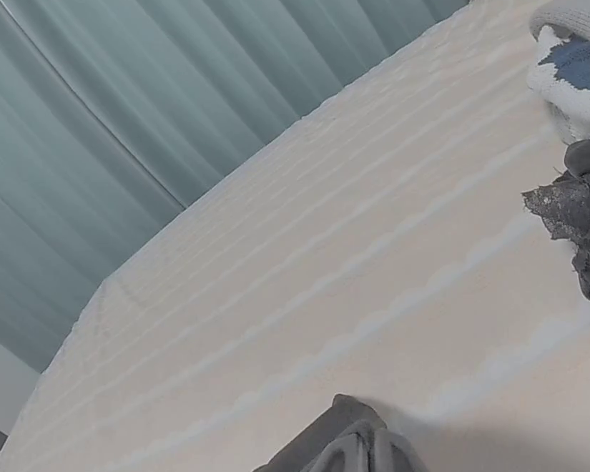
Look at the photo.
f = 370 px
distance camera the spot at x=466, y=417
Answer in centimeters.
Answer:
14.5
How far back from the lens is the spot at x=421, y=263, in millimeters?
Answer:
245
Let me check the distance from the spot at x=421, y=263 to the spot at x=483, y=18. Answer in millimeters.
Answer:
639
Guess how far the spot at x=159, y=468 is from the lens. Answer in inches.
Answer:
10.9
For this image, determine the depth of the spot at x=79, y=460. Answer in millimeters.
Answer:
399
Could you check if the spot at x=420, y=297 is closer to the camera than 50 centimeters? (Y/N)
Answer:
Y
